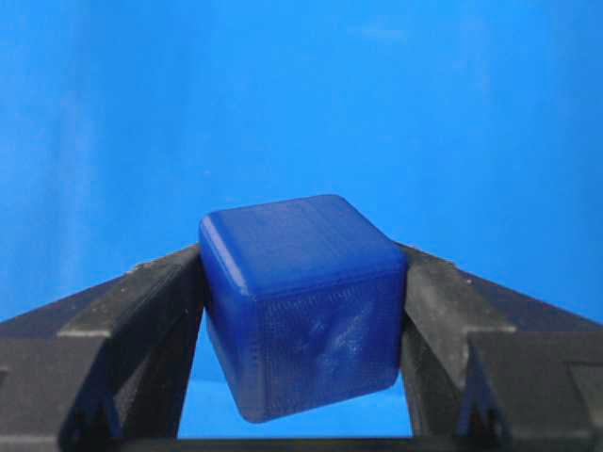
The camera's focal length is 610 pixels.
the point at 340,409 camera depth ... 310 millimeters
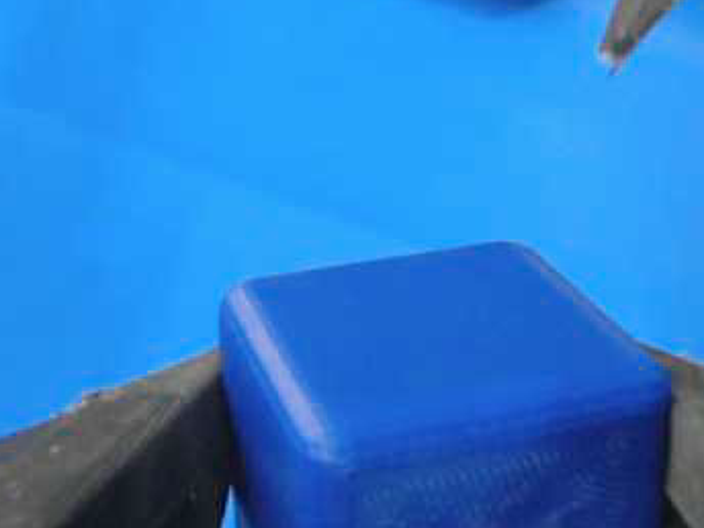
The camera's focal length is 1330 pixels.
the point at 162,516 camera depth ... 127 millimeters
